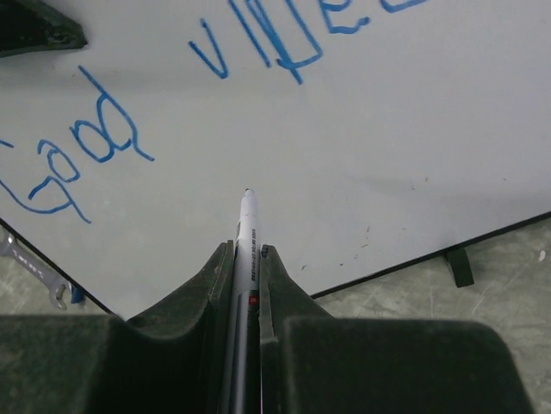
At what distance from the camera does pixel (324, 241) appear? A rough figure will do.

30cm

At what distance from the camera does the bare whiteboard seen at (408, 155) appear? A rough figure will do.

27cm

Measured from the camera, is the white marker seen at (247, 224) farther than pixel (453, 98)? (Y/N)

N

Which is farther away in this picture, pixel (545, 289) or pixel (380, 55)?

pixel (545, 289)

